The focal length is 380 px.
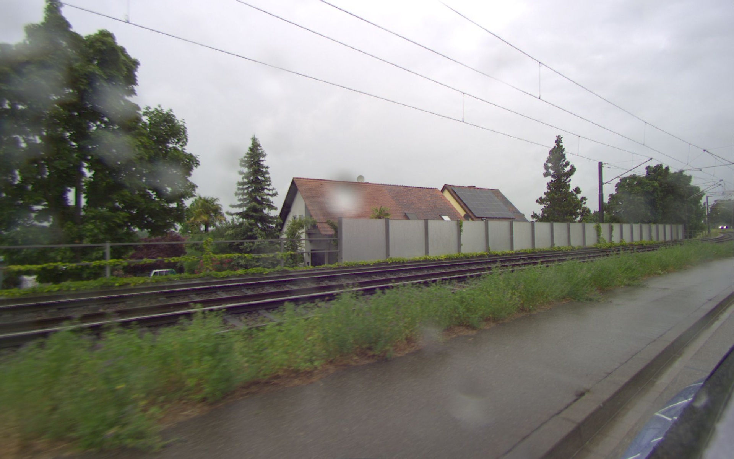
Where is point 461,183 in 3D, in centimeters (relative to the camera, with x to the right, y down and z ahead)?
(1299, -521, 4939)

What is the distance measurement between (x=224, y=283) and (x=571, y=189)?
46746 millimetres

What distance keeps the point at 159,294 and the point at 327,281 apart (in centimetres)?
453

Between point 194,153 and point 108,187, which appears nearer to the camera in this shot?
point 108,187

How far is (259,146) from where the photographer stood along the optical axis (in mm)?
24888

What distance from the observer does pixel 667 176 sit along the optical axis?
152 feet

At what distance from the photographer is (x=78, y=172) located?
11688 mm

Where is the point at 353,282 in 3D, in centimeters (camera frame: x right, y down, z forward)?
(-24, 157, 1080)

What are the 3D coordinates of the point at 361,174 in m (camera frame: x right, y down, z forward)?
(-0.09, -4.99, 38.99)

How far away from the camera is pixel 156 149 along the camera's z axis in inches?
517

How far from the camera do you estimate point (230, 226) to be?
2498 centimetres

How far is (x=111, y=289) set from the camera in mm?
9028

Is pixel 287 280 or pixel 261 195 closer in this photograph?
pixel 287 280

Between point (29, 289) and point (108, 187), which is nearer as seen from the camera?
point (29, 289)

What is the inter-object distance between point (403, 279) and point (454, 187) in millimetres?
37332

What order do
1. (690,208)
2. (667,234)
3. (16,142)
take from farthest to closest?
1. (690,208)
2. (667,234)
3. (16,142)

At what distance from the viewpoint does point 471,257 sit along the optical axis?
18.2 metres

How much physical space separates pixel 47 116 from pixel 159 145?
3397mm

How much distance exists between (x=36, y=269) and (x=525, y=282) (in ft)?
40.1

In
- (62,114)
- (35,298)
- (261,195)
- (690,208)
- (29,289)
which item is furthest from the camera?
(690,208)

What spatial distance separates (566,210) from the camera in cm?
4545

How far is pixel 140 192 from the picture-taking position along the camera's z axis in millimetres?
12937

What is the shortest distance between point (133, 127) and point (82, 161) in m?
1.81
